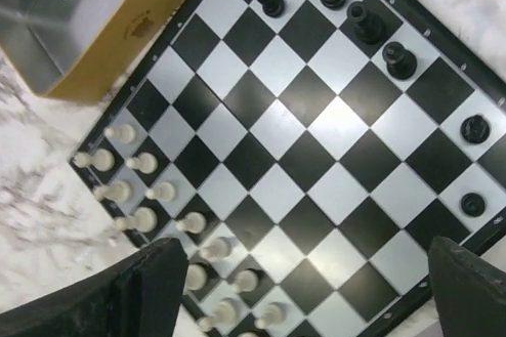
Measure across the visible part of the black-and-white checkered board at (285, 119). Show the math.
Physical span ≈ 27.0 cm
Edges: (186, 2), (426, 284)
Span in the image = sqrt((426 - 186)^2 + (284 - 2)^2) = 370 px
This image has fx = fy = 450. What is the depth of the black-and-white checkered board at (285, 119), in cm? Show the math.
Depth = focal length * physical span / span in the image = 450 * 27.0 / 370 = 32.8 cm
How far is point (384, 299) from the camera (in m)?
0.303
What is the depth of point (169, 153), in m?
0.349
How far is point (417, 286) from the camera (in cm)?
29.5
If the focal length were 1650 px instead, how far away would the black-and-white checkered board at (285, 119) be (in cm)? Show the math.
Depth = focal length * physical span / span in the image = 1650 * 27.0 / 370 = 120.4 cm
